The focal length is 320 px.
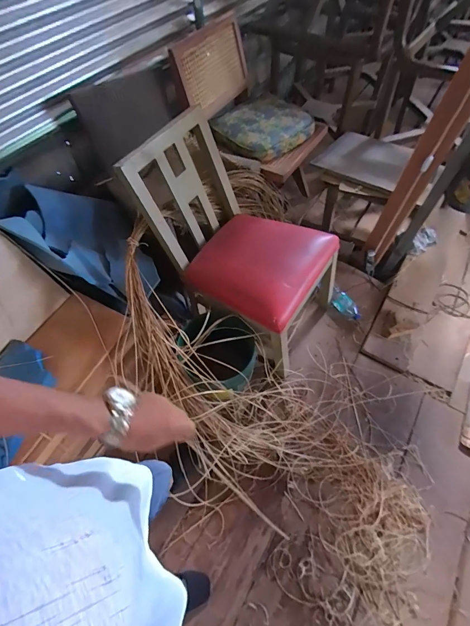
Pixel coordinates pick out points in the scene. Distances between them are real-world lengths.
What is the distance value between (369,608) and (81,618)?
1.129 m

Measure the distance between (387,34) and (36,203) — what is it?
5.439 feet

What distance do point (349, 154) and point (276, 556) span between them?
181.7cm

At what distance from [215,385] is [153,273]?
475mm

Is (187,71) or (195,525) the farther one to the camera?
(187,71)

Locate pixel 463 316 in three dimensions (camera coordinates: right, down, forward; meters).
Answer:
(1.088, 0.017, 1.501)

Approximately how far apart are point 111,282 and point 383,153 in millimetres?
1501

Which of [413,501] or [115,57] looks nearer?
[413,501]

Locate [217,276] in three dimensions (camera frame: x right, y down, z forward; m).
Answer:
(-0.064, -0.137, 1.179)

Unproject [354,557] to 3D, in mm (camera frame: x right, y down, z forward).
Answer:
(391, 802, 1033)

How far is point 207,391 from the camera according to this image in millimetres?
1060

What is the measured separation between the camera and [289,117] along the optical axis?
1.505 metres

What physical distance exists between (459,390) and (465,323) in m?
0.343

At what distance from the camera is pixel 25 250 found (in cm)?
109.1

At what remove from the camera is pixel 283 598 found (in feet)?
3.355

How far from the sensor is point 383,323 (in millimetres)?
1437

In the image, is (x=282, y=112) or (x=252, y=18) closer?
(x=282, y=112)

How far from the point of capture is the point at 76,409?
404 millimetres

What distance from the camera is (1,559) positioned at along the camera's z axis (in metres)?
0.233

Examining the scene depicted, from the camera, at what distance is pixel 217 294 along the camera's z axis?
1181 mm

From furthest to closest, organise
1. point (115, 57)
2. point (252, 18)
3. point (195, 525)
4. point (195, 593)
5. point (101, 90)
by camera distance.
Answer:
point (252, 18), point (115, 57), point (101, 90), point (195, 525), point (195, 593)

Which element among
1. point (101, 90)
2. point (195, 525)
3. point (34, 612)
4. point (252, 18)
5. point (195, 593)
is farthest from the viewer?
point (252, 18)

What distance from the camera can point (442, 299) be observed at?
154.4cm
